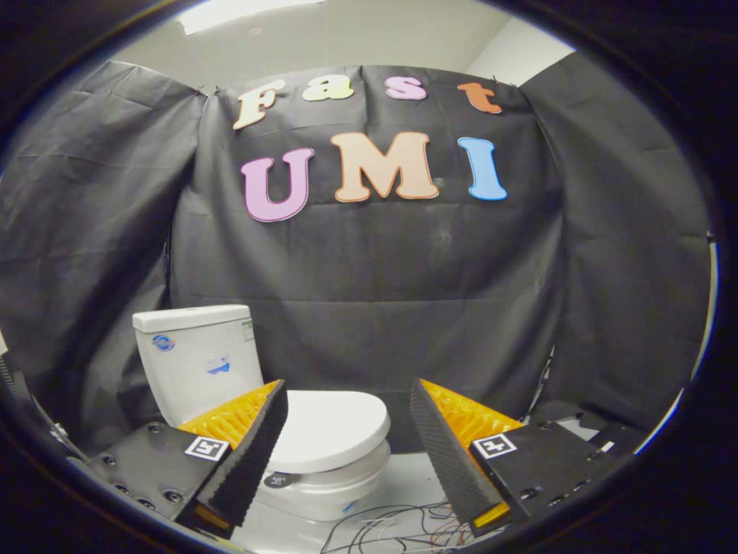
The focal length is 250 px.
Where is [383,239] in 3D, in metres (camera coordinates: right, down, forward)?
(0.046, -0.136, 0.790)

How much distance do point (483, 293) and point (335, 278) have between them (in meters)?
0.499

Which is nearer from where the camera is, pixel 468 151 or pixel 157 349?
pixel 157 349

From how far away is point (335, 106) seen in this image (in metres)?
0.778

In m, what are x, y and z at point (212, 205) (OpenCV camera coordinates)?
(-0.612, -0.336, 0.823)

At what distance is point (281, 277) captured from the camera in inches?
31.85

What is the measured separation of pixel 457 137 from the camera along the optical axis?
77.4 cm

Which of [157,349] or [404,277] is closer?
[157,349]

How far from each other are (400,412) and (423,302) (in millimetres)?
471

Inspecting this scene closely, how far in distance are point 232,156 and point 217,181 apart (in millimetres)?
140

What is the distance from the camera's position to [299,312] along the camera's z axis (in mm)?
801

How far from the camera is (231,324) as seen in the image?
1.900ft

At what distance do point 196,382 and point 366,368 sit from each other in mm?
536

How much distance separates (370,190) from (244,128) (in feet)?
2.241

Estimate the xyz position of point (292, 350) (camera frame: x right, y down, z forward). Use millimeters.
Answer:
(-260, 287, 798)

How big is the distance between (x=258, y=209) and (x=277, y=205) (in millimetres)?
76

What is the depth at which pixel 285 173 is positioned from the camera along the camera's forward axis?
80.8cm

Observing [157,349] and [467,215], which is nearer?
[157,349]

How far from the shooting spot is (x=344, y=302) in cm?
79.7

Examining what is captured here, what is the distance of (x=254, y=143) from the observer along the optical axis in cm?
81.3

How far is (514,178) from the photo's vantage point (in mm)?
775
